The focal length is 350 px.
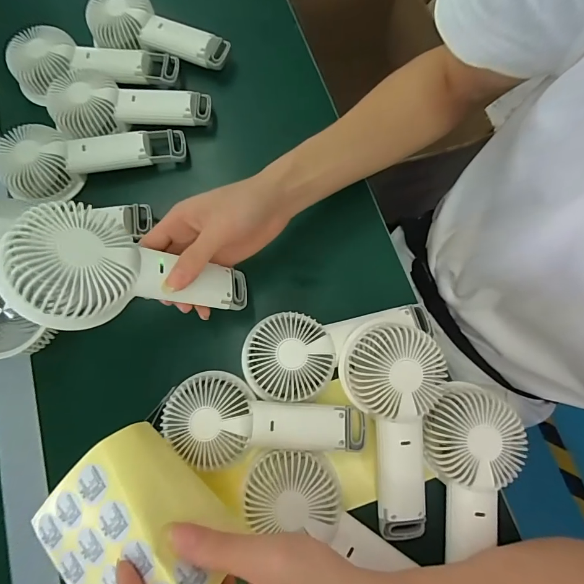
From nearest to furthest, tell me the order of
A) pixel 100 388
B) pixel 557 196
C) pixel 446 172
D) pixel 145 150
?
1. pixel 557 196
2. pixel 145 150
3. pixel 100 388
4. pixel 446 172

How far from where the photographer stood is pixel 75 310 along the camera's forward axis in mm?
242

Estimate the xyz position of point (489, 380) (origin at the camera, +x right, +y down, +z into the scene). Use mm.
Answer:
(235, 106, 432)

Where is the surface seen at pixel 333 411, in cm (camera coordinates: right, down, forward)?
(3.7, 10.8, 32.1)

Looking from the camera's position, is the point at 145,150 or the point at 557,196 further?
the point at 145,150

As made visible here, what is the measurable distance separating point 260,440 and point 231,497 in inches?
2.62

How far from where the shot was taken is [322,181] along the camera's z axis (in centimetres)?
33.8

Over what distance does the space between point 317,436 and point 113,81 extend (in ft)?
1.501

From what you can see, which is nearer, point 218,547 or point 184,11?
point 218,547

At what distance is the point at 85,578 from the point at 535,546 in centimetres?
33.2

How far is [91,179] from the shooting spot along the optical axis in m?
0.400

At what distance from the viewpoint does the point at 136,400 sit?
48.2 centimetres

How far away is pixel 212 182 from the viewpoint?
0.442 metres

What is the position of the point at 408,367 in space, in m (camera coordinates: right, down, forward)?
(0.095, 0.062, 0.294)

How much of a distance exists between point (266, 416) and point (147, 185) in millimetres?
300

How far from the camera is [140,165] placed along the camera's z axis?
0.399 m

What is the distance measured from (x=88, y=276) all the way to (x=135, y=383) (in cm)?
30.4

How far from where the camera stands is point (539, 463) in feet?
3.404

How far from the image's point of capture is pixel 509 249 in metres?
0.305

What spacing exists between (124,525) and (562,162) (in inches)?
13.63

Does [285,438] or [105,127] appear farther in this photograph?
[105,127]

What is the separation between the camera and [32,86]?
411mm

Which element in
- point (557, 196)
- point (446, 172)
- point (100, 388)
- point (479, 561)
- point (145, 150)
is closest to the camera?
point (557, 196)
